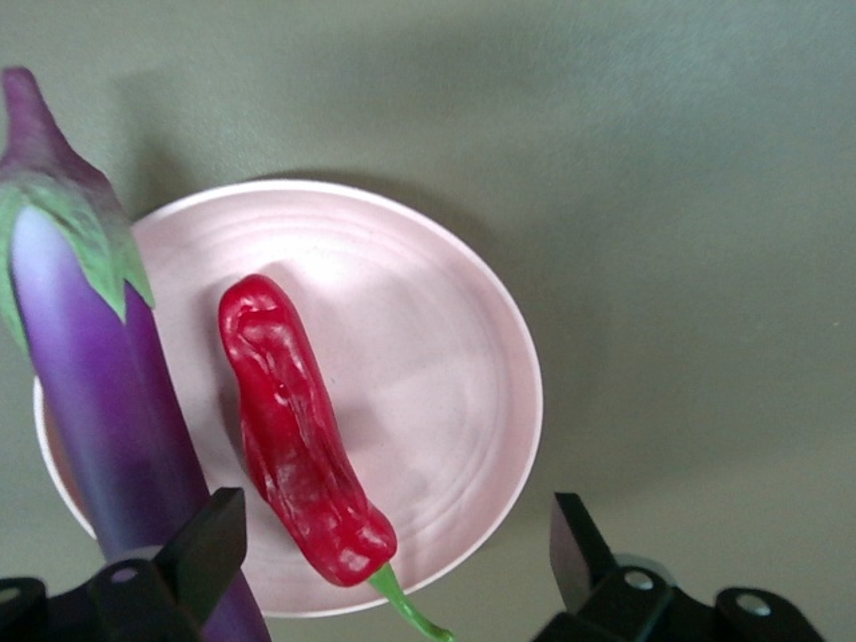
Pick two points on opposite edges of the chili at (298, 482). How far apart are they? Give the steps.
Actual span ≈ 3.7 cm
Edges: (265, 499), (348, 459)
Span in pixels = sqrt((348 - 265)^2 + (499 - 459)^2) = 92 px
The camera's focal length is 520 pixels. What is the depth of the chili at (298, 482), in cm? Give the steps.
Distance = focal length * actual span / span in pixels = 520 * 3.7 / 92 = 20.9 cm
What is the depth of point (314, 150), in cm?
20.1
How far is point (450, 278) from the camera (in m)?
0.213
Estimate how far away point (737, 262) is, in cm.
24.0
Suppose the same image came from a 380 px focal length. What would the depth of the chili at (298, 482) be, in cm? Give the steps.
Distance = focal length * actual span / span in pixels = 380 * 3.7 / 92 = 15.3 cm
